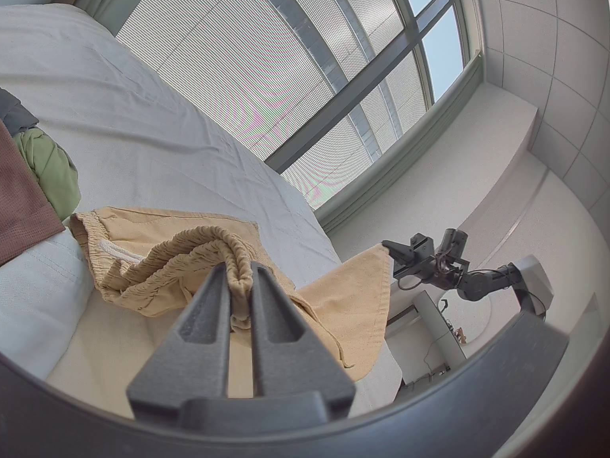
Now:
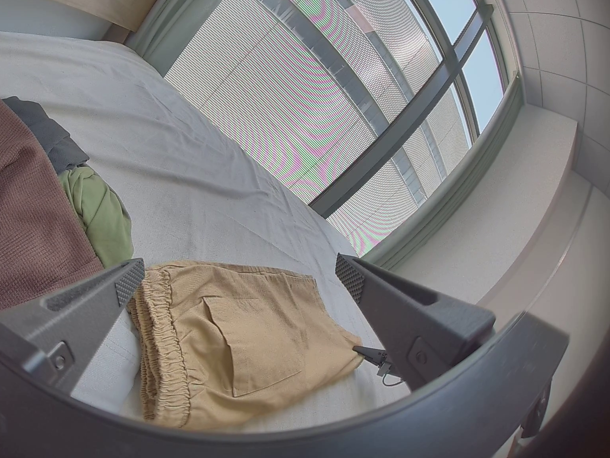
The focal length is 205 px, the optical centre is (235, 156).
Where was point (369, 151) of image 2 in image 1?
[327, 107]
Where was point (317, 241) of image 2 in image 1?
[268, 193]
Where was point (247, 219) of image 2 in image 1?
[194, 172]
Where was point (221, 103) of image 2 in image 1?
[175, 62]
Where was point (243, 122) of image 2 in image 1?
[198, 81]
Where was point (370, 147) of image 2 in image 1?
[328, 104]
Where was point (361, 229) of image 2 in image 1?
[316, 182]
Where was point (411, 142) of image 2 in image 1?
[370, 102]
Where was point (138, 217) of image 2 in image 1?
[86, 170]
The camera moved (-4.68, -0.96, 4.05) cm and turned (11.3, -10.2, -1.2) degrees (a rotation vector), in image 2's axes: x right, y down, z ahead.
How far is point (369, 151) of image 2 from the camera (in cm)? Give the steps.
In image 1: (327, 107)
Lens distortion: too large to triangulate
Depth ~ 130.7 cm
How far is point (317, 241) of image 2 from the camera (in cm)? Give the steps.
In image 1: (268, 193)
Lens distortion: too large to triangulate
Depth ~ 81.1 cm
